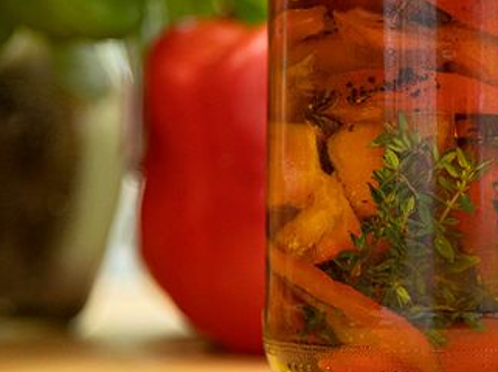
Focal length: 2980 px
(1) Does pixel (486, 222) or the red bell pepper at (208, 175) sit farther from the camera?
Solution: red bell pepper at (208, 175)
(2) Please tell me whether the thyme sprig at (418, 231) or pixel (214, 287) is farther from the camera.
Solution: pixel (214, 287)
(3) At what distance from the camera does the glass jar appear? (in cm) Digits only.
Solution: 63.6
(4) Say which is more distant from the camera: pixel (356, 363) or pixel (214, 222).
Solution: pixel (214, 222)
(5) how far is the red bell pepper at (208, 175) from the glass jar at (456, 86) in real life
(in cm) Digits only.
Solution: 18.6
